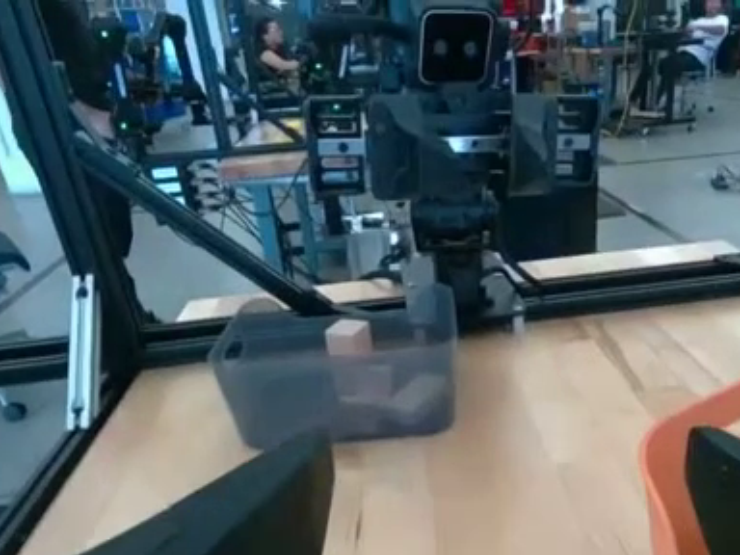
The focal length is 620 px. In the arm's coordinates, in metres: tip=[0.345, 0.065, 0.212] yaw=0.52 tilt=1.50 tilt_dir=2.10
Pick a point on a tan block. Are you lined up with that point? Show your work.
Tan block: at (351, 338)
Going straight down, the gripper lands: below the picture
Error right in the picture ≈ -0.122 m
Error up in the picture ≈ 0.395 m
Picture right, in the arm's axes = (cos(yaw), sin(yaw)) = (cos(0.52), sin(0.52)) = (0.868, 0.497)
Picture up, in the arm's axes = (-sin(yaw), cos(yaw)) = (-0.497, 0.868)
Move = error right × picture right + error up × picture up = -0.122 × (0.868, 0.497) + 0.395 × (-0.497, 0.868) = (-0.302, 0.282) m
New position = tip + move = (0.345, 0.065) + (-0.302, 0.282) = (0.043, 0.347) m
Distance to move = √((-0.302)² + 0.282²) = 0.413 m
Lined up (within 0.02 m)? 0.413 ≥ 0.02, so no
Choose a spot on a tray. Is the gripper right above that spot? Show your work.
Tray: at (338, 376)
Going straight down, the gripper lands: below the picture
Error right in the picture ≈ -0.121 m
Error up in the picture ≈ 0.324 m
Picture right, in the arm's axes = (cos(yaw), sin(yaw)) = (cos(0.52), sin(0.52)) = (0.868, 0.497)
Picture up, in the arm's axes = (-sin(yaw), cos(yaw)) = (-0.497, 0.868)
Move = error right × picture right + error up × picture up = -0.121 × (0.868, 0.497) + 0.324 × (-0.497, 0.868) = (-0.266, 0.221) m
New position = tip + move = (0.345, 0.065) + (-0.266, 0.221) = (0.079, 0.286) m
Distance to move = √((-0.266)² + 0.221²) = 0.346 m
Lined up (within 0.02 m)? 0.346 ≥ 0.02, so no
